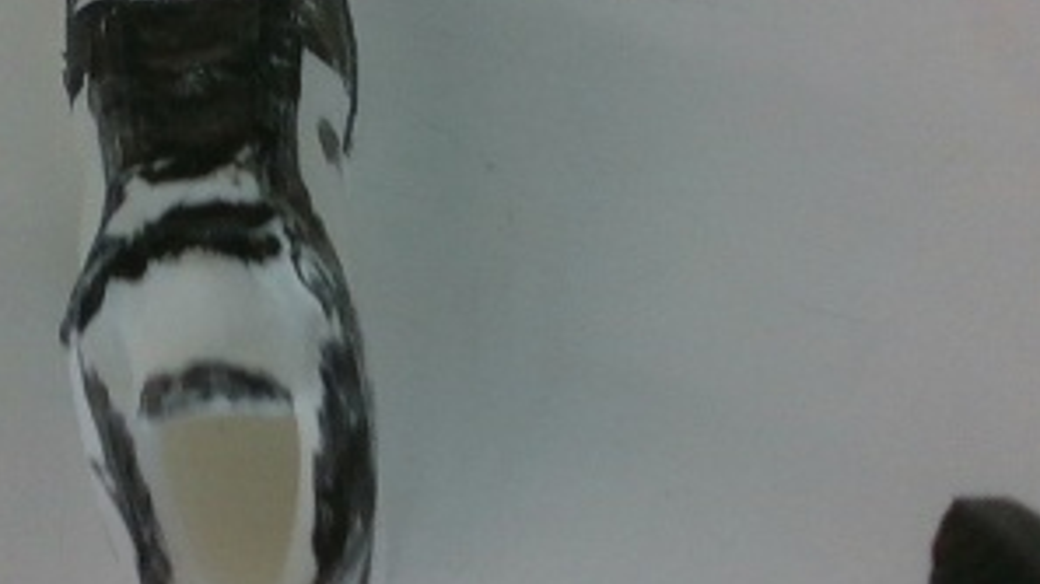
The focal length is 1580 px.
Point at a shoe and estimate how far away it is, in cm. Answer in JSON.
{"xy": [211, 344], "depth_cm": 23.6}
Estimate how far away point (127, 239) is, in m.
0.242
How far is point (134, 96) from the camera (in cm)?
25.4
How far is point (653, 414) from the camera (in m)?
0.313
